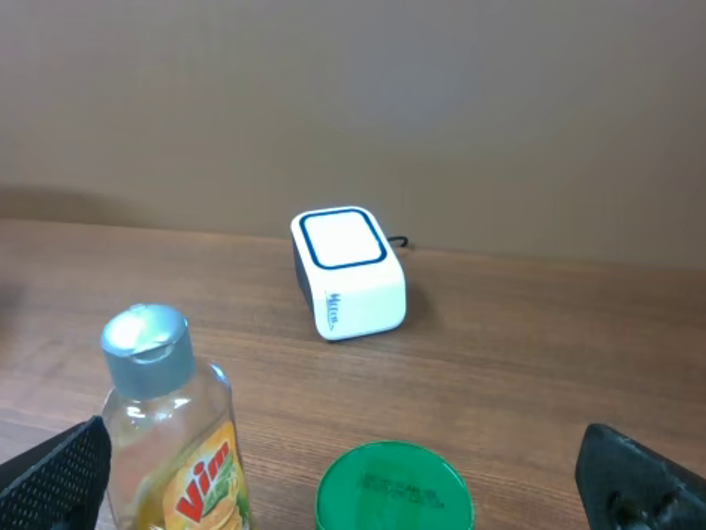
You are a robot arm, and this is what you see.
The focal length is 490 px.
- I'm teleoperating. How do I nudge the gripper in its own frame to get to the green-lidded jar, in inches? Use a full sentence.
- The TCP reaches the green-lidded jar after a tool-frame translation of 0.8 inches right, 3.9 inches down and 2.9 inches forward.
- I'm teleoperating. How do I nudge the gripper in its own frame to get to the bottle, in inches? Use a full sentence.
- The TCP reaches the bottle after a tool-frame translation of 2.6 inches left, 3.6 inches down and 2.6 inches forward.
